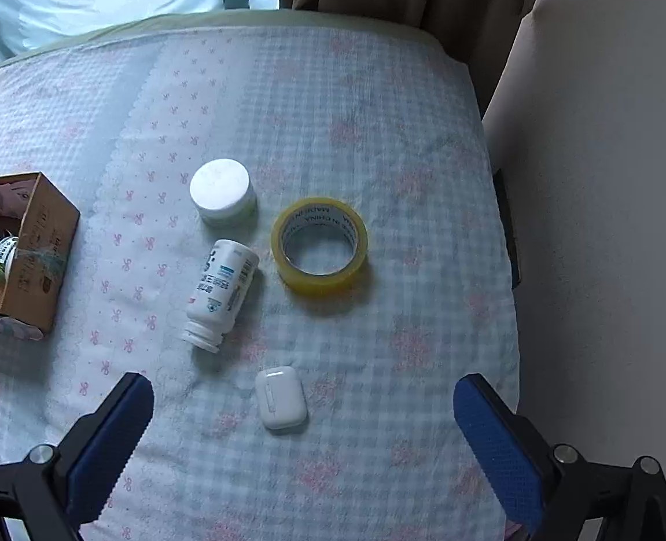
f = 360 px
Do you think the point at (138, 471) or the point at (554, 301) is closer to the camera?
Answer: point at (138, 471)
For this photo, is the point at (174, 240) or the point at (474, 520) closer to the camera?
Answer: point at (474, 520)
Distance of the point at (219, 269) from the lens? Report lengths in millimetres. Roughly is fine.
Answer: 319
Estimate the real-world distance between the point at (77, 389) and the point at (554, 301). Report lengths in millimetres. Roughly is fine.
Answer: 660
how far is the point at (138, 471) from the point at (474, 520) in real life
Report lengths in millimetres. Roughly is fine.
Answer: 350
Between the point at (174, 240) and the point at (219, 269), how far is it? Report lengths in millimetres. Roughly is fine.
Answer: 98
